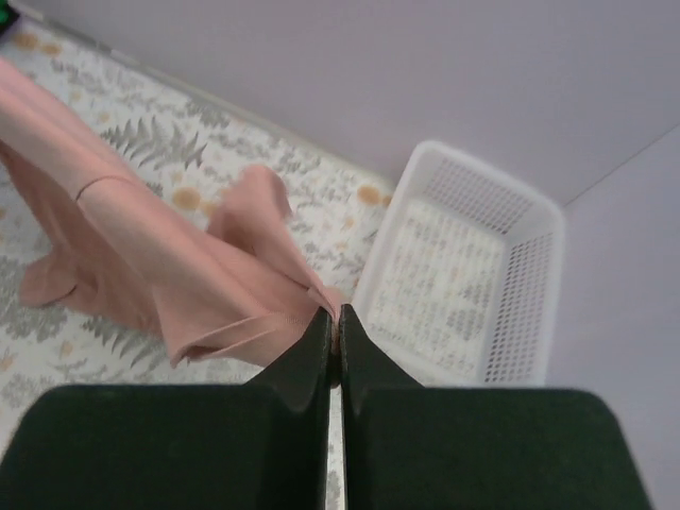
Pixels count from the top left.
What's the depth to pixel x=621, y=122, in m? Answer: 0.53
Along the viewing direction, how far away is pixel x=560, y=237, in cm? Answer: 63
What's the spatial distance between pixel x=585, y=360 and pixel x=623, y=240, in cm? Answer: 16
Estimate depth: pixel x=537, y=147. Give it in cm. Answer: 60
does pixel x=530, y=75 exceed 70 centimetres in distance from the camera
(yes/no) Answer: No
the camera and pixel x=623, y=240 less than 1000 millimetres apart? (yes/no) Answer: Yes
